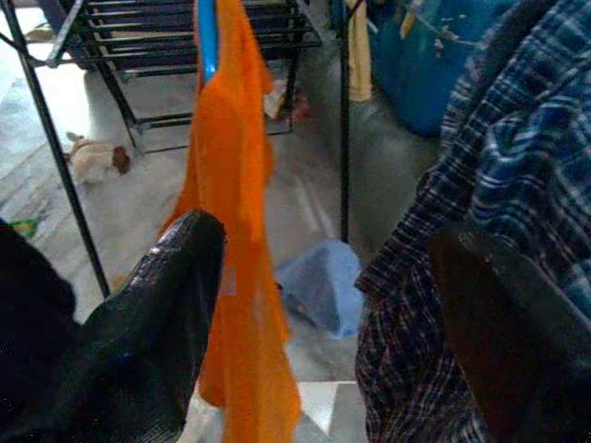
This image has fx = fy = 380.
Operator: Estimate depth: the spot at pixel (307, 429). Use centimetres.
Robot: 71.3 centimetres
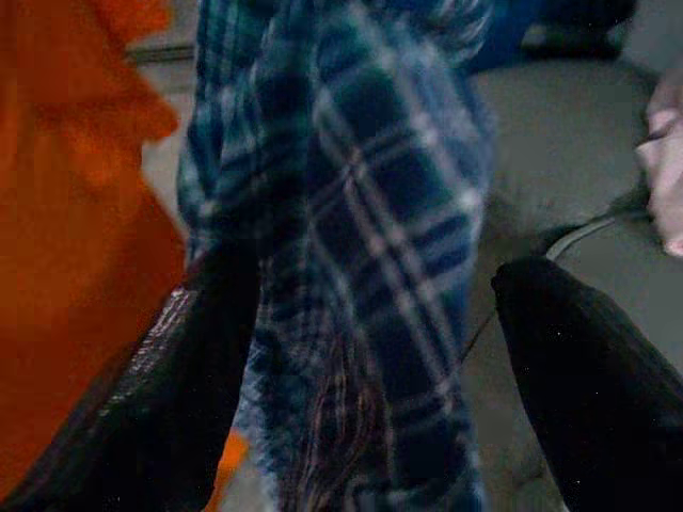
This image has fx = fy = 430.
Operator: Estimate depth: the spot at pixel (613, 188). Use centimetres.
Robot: 32.2 centimetres
